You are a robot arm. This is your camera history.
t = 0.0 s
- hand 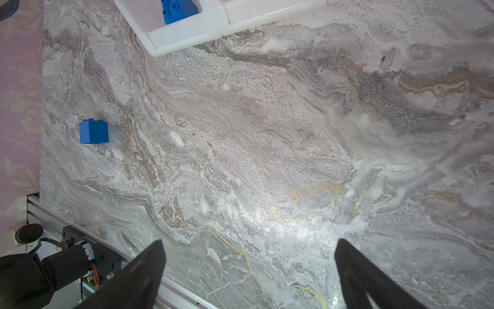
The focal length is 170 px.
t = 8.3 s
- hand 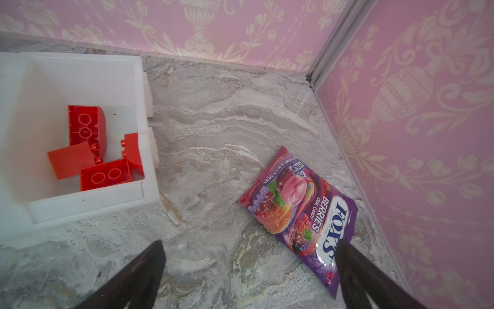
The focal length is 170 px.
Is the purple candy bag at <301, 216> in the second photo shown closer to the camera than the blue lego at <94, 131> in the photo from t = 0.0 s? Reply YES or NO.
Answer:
YES.
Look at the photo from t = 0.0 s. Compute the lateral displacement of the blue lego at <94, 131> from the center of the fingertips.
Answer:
28.9 centimetres to the left.
